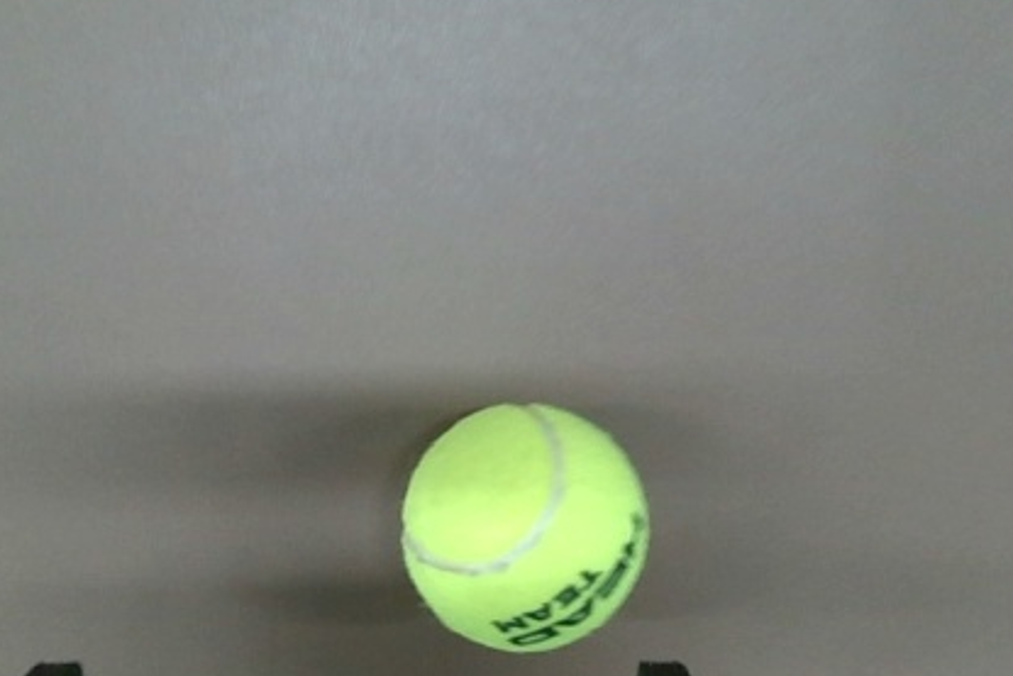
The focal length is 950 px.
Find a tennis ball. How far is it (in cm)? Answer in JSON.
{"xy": [526, 508], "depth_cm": 18.1}
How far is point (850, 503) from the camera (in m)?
0.25
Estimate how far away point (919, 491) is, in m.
0.25
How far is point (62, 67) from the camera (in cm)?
22.6
